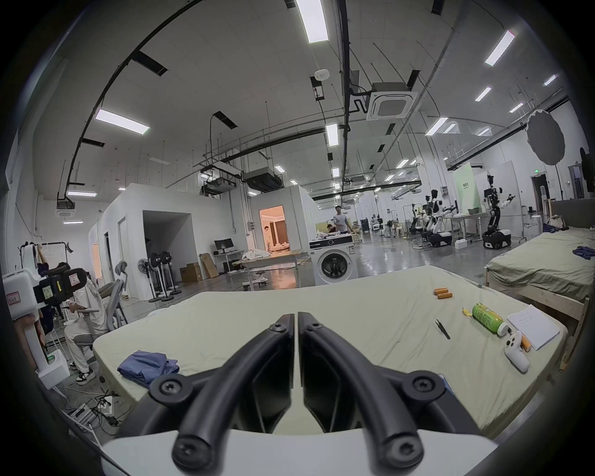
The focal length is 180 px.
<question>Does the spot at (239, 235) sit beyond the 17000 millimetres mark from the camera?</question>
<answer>No.</answer>
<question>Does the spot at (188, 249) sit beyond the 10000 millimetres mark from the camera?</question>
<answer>No.</answer>
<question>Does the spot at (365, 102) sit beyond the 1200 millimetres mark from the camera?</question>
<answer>Yes.</answer>
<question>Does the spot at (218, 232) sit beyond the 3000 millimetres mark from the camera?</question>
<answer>Yes.</answer>
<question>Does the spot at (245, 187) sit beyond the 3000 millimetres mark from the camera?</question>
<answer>Yes.</answer>
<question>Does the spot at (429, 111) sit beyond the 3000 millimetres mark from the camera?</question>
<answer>Yes.</answer>
